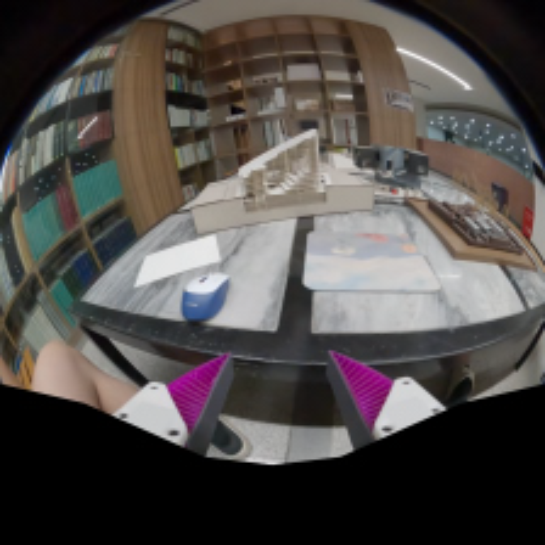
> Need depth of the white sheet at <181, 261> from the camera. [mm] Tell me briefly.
The white sheet at <181, 261> is at a depth of 463 millimetres.
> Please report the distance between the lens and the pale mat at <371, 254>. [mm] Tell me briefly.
The pale mat at <371, 254> sits 405 millimetres from the camera.
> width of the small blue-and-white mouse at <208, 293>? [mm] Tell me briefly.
The span of the small blue-and-white mouse at <208, 293> from edge to edge is 65 millimetres.
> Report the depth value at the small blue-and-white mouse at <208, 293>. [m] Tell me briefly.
From the viewpoint of this photo, the small blue-and-white mouse at <208, 293> is 0.312 metres away.
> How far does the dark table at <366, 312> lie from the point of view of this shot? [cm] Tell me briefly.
The estimated depth of the dark table at <366, 312> from the camera is 28.4 centimetres.
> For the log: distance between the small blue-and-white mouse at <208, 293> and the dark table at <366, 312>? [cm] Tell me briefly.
Straight-line distance, the small blue-and-white mouse at <208, 293> to the dark table at <366, 312>: 23.6 centimetres.
